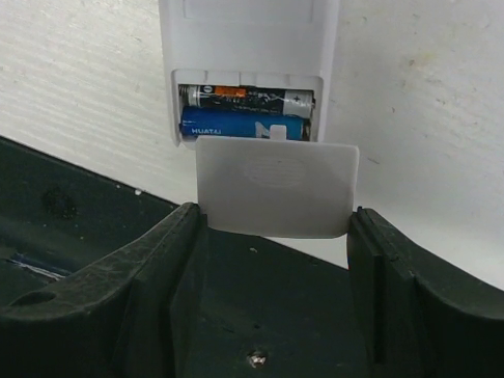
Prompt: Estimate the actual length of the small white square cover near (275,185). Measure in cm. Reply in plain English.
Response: 5 cm.

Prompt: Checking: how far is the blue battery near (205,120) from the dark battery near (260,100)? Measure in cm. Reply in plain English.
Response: About 2 cm apart.

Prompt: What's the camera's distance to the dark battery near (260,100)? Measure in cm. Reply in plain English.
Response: 15 cm, roughly.

